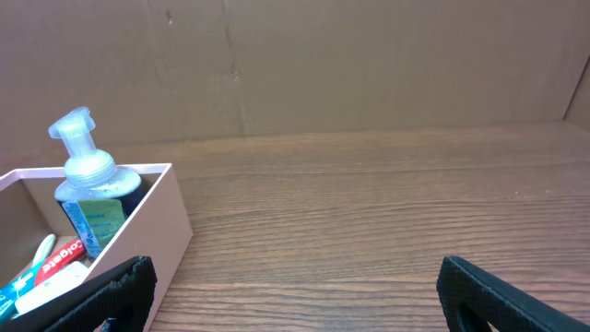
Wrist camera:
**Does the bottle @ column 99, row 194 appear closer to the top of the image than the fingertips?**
yes

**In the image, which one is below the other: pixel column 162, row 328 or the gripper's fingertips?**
pixel column 162, row 328

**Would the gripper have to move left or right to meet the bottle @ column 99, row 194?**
left

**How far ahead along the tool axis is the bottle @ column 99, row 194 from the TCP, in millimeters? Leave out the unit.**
177

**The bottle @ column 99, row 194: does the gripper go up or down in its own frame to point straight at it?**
down

